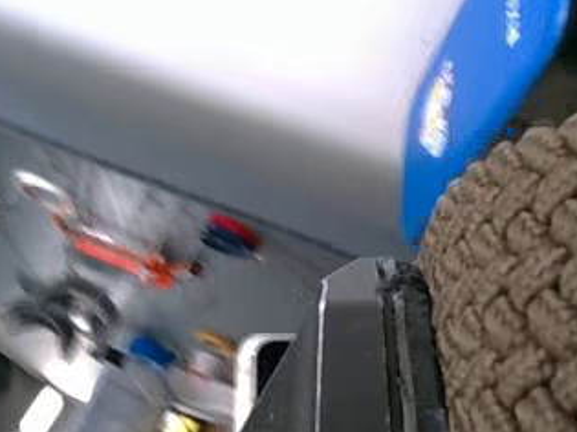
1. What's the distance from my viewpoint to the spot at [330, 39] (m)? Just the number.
0.841
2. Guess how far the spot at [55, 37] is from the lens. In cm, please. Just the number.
99.5
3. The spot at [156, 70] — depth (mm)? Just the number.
974
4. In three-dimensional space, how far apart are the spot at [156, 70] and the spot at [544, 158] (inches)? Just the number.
37.3
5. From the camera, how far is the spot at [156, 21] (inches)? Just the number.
36.0
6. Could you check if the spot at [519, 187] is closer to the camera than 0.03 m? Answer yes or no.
No
